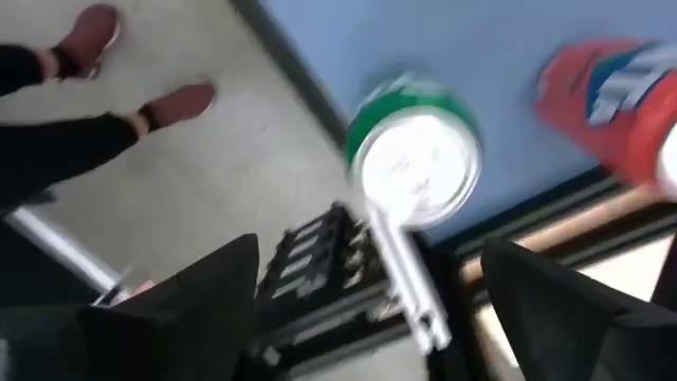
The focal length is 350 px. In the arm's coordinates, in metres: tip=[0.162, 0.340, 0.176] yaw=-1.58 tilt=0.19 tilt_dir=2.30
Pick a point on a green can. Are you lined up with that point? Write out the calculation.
Green can: at (415, 147)
Spot straight below the gripper: (385, 171)
Error right in the image ~ 0.013 m
Error up in the image ~ 0.013 m
Image right, in the arm's axes = (cos(yaw), sin(yaw)) = (cos(-1.58), sin(-1.58)) = (-0.009, -1.000)
Image up, in the arm's axes = (-sin(yaw), cos(yaw)) = (1.000, -0.009)
Move = error right * image right + error up * image up = 0.013 * (-0.009, -1.000) + 0.013 * (1.000, -0.009) = (0.013, -0.013) m
New position = tip + move = (0.162, 0.340) + (0.013, -0.013) = (0.175, 0.327) m
Length of the move = sqrt(0.013**2 + (-0.013)**2) = 0.018 m
Lined up (within 0.02 m)? 0.018 < 0.02, so yes
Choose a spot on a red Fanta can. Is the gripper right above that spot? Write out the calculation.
Red Fanta can: at (607, 85)
Spot straight below the gripper: (385, 171)
Error right in the image ~ 0.107 m
Error up in the image ~ 0.036 m
Image right, in the arm's axes = (cos(yaw), sin(yaw)) = (cos(-1.58), sin(-1.58)) = (-0.009, -1.000)
Image up, in the arm's axes = (-sin(yaw), cos(yaw)) = (1.000, -0.009)
Move = error right * image right + error up * image up = 0.107 * (-0.009, -1.000) + 0.036 * (1.000, -0.009) = (0.035, -0.107) m
New position = tip + move = (0.162, 0.340) + (0.035, -0.107) = (0.197, 0.233) m
Length of the move = sqrt(0.035**2 + (-0.107)**2) = 0.113 m
Lined up (within 0.02 m)? 0.113 >= 0.02, so no
